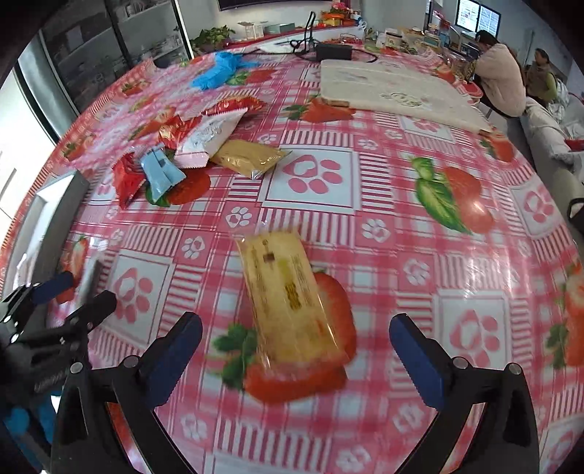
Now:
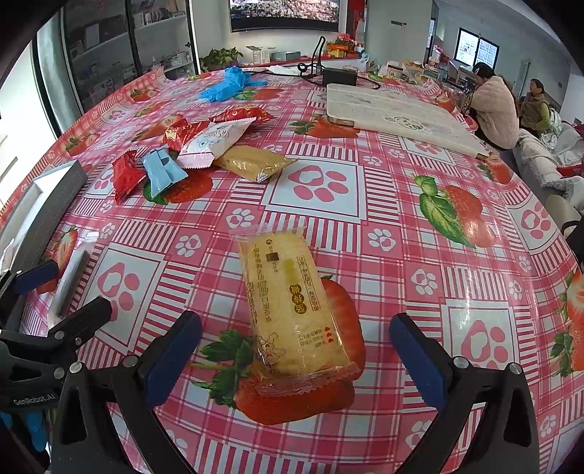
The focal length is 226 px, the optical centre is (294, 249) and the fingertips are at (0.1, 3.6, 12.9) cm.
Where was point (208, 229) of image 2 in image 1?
[210, 229]
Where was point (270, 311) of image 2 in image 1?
[268, 308]
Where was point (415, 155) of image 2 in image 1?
[413, 134]
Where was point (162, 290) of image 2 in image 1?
[174, 291]
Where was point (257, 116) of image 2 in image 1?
[249, 106]
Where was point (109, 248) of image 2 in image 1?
[120, 254]
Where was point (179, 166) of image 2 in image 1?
[177, 167]
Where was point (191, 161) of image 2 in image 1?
[188, 161]
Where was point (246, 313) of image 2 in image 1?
[249, 307]
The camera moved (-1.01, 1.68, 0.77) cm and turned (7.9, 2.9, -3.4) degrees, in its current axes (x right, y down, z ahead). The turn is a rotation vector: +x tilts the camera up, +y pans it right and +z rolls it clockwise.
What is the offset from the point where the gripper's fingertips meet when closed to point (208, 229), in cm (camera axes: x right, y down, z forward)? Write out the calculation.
Match in image 1: (210, 229)
Lens distortion: small
Corrected for the turn = (210, 229) rotated by (-7.9, -2.9, 3.4) degrees = (198, 255)
Disparity in y = 255 − 229 = 26 px
Pixels from centre = 255 − 249 = 6 px
Depth = (focal length × move down − pixels from centre × move ahead) ÷ disparity = (226 × 1.68 − 6 × 0.77) ÷ 26 = (379.68 − 4.62) ÷ 26 = 375.06 ÷ 26 = 14.4 cm
Right of the camera ≈ -5.8 cm
Down from the camera ≈ -1.4 cm
Offset = (right, down, depth) − fingertips = (-5.8, -1.4, 14.4) − (0.1, 3.6, 12.9) = (-5.9, -5.0, 1.5) cm
If I closed now, would that point be between the fingertips? no
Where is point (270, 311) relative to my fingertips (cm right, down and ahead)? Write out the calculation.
Match in image 1: (268, 308)
Lens distortion: small
Corrected for the turn = (268, 308) rotated by (-7.9, -2.9, 3.4) degrees = (250, 341)
Disparity in y = 341 − 311 = 30 px
Pixels from centre = 341 − 249 = 92 px
Depth = (focal length × move down − pixels from centre × move ahead) ÷ disparity = (226 × 1.68 − 92 × 0.77) ÷ 30 = (379.68 − 70.84) ÷ 30 = 308.84 ÷ 30 = 10.3 cm
Right of the camera = (x − centre x) × depth ÷ focal length = (270 − 294) × 10.3 ÷ 226 = -1.1 cm
Down from the camera = (y − centre y) × depth ÷ focal length = (311 − 249) × 10.3 ÷ 226 = 2.8 cm
Offset = (right, down, depth) − fingertips = (-1.1, 2.8, 10.3) − (0.1, 3.6, 12.9) = (-1.2, -0.8, -2.6) cm
If I closed now, would that point be between the fingertips? maybe
